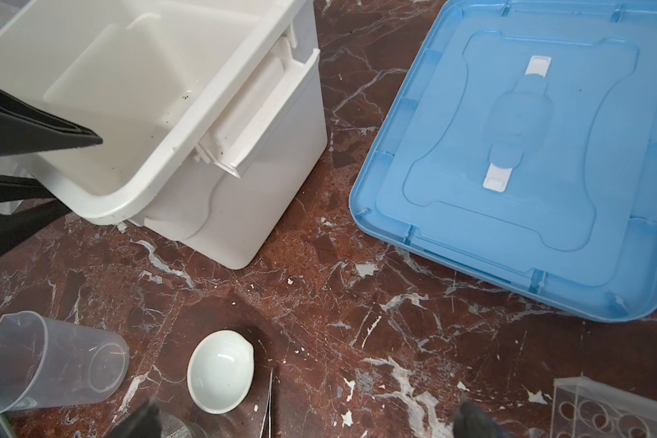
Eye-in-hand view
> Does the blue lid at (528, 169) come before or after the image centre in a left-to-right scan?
after
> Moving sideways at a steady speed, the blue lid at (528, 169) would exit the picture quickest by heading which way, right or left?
right
